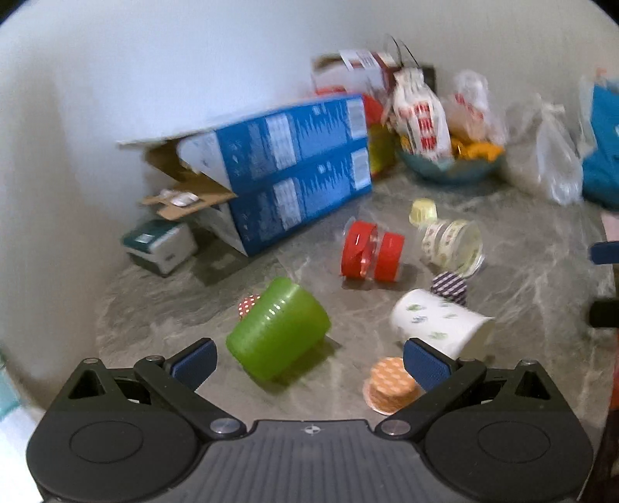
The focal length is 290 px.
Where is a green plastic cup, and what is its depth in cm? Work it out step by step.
Location: (286, 322)
Edge pixels: (245, 370), (310, 294)
Apparent span = sqrt((310 - 245)**2 + (370 - 294)**2) = 100 px
True span ~ 8.9 cm
Distance from the camera = focal length * true span / apparent span = 290 * 8.9 / 100 = 25.8 cm
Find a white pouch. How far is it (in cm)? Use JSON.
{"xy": [418, 109], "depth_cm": 45.5}
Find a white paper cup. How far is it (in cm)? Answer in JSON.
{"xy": [456, 331], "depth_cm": 19.1}
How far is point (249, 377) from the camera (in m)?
0.271
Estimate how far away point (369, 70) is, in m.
0.644
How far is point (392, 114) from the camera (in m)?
0.519
